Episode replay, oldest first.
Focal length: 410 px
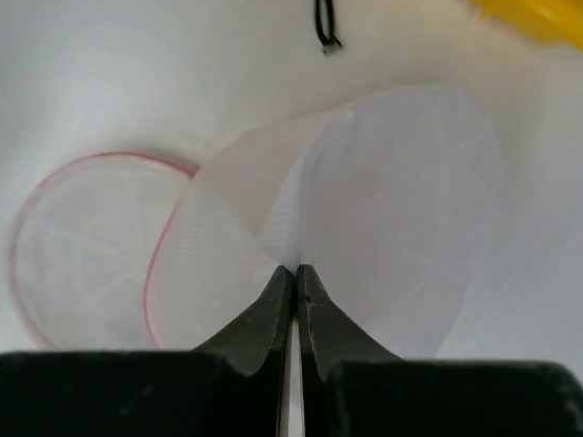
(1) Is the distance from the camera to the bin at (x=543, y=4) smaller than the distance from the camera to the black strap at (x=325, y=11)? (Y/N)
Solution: Y
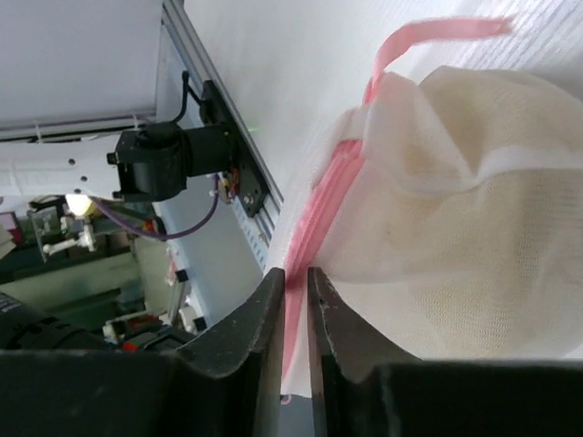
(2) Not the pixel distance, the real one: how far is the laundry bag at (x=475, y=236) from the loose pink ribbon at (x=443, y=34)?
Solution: Around 136 millimeters
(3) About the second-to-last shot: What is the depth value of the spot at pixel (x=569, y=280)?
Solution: Around 266 millimeters
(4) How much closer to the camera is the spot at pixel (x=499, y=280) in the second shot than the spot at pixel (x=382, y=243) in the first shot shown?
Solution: 78 millimeters
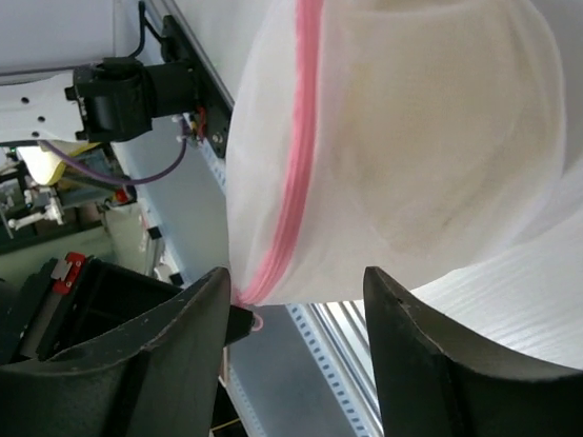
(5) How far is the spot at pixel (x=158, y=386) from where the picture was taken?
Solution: Around 74 millimeters
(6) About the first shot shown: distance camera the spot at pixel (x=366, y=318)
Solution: Around 262 millimeters
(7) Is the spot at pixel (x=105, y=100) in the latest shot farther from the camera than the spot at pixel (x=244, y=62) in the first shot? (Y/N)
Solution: Y
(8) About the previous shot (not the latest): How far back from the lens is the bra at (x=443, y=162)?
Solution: Around 178 millimeters
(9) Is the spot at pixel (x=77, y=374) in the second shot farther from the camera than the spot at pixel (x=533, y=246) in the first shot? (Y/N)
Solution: N
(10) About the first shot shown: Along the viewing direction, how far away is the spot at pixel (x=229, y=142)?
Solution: Around 265 millimeters
